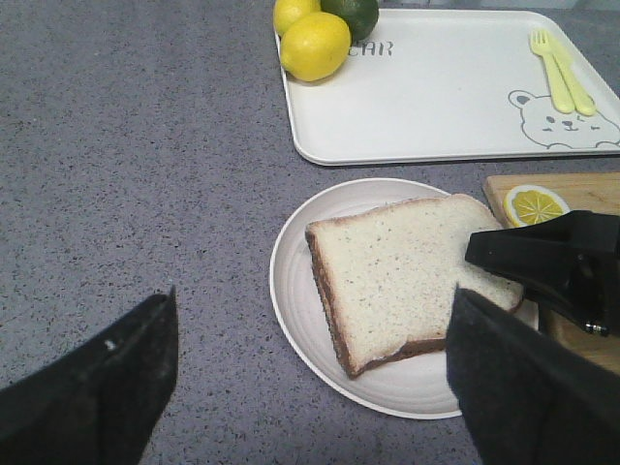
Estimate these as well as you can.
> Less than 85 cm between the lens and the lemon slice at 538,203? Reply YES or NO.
YES
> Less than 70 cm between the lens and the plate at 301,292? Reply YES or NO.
YES
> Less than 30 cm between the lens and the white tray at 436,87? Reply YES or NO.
NO
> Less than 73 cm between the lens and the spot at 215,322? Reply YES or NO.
YES
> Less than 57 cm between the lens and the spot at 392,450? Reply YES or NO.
YES
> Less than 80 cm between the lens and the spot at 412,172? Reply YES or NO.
YES
